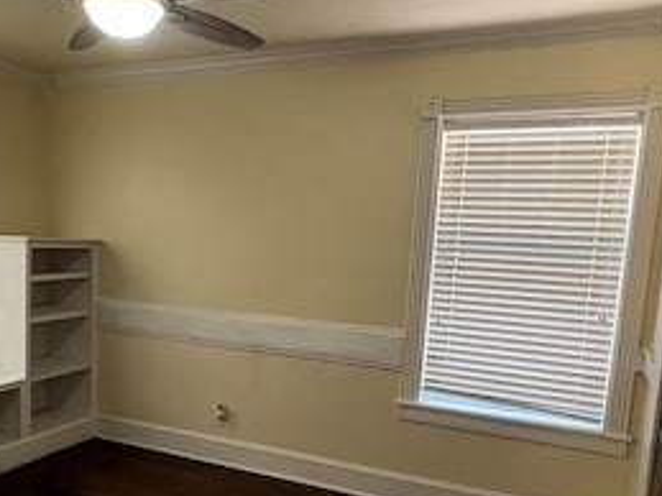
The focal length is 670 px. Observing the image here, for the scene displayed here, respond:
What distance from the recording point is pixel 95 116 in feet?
13.9

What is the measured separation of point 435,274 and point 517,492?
1.15 meters

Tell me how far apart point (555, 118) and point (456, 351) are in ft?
3.91

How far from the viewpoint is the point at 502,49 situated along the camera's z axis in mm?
3439

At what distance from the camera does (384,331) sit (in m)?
3.63

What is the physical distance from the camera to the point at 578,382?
3349mm

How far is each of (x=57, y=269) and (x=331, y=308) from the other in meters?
1.82

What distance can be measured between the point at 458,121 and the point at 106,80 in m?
2.18

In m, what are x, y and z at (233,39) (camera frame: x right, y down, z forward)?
(-0.39, -0.78, 2.62)

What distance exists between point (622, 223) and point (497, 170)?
0.60 meters

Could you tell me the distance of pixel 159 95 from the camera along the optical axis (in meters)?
4.09

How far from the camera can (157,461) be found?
3.89 metres

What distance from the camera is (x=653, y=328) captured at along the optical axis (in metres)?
3.15

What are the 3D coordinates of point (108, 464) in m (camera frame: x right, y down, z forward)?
(-1.35, 1.31, 3.77)

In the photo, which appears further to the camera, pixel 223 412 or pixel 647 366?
pixel 223 412

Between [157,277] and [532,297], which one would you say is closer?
[532,297]

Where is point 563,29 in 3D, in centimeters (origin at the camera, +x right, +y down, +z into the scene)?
(99, -94, 333)

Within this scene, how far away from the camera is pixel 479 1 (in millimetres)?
3026

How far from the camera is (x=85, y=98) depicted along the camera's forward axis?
426 cm

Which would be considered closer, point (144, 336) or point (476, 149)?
point (476, 149)

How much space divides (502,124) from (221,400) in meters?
2.16
